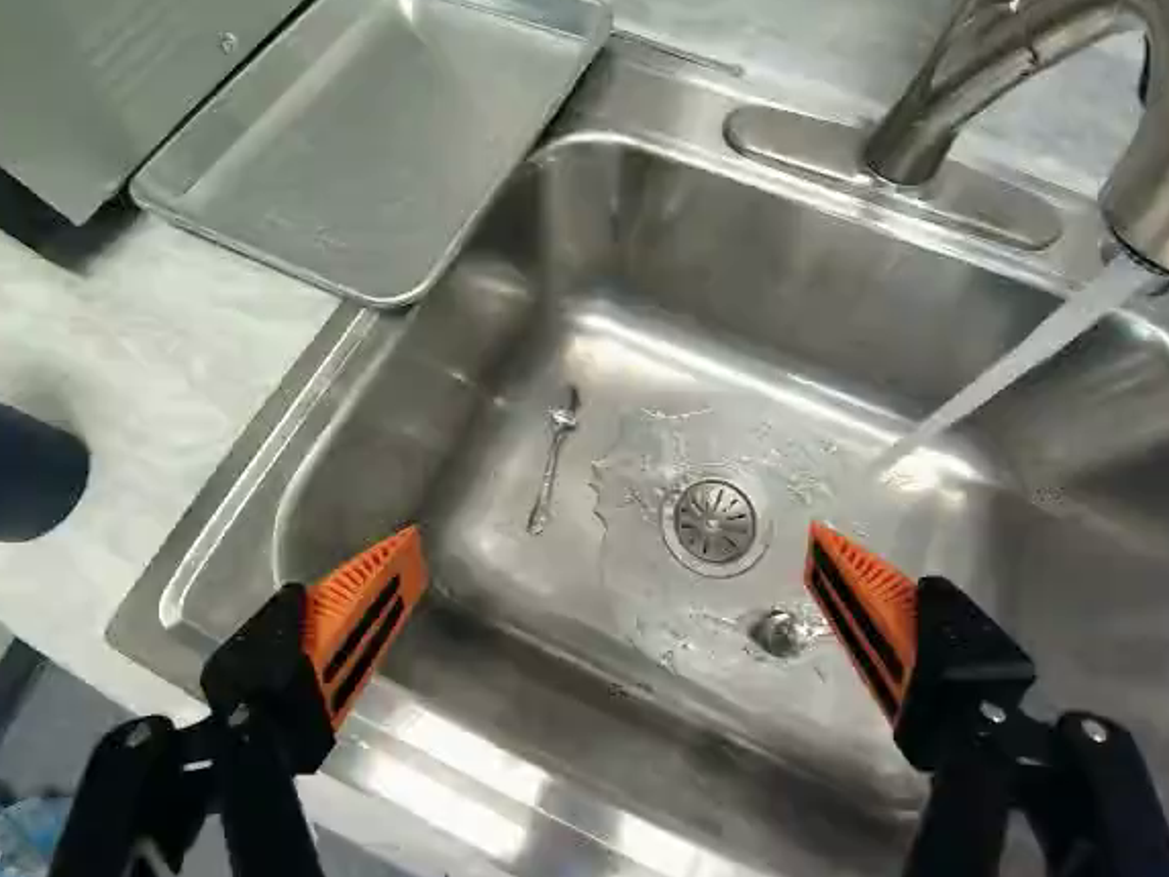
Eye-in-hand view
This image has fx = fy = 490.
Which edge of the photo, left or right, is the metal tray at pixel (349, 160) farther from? right
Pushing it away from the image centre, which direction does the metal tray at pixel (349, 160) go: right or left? left
